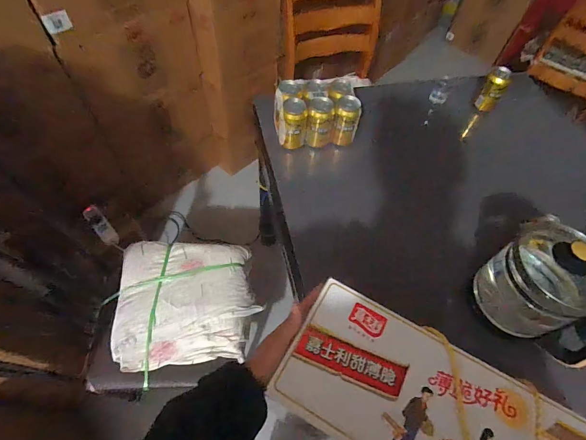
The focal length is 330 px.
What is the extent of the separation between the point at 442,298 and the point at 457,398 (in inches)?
20.38

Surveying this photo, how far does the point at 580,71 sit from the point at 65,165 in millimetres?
2541

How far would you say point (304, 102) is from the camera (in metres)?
0.775

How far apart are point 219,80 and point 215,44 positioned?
144 millimetres

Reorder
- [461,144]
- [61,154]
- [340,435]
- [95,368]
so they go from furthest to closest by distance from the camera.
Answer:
[61,154]
[461,144]
[95,368]
[340,435]

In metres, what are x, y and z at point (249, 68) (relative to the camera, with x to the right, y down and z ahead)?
(-0.178, -0.632, 1.405)

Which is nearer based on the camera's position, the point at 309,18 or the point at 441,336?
the point at 441,336

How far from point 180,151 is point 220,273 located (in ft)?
2.620

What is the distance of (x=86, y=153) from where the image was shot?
1280 mm

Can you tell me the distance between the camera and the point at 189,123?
1.506 meters

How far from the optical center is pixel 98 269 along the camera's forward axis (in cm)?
130.5

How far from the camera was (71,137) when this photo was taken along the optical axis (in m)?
1.212

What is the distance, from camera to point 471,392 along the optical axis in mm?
369

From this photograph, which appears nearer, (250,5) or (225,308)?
(225,308)

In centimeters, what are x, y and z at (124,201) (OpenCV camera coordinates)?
(-70.6, -8.0, 144.6)

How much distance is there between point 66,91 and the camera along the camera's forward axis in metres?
1.117

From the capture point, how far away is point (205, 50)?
4.261ft

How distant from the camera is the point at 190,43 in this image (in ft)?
4.137

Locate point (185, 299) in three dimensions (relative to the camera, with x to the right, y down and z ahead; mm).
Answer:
(-299, 222, 953)

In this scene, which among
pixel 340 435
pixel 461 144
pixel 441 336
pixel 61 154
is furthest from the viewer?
pixel 61 154

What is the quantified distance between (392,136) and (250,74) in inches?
27.48

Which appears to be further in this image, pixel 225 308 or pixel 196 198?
pixel 196 198

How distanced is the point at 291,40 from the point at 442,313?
1.168 m
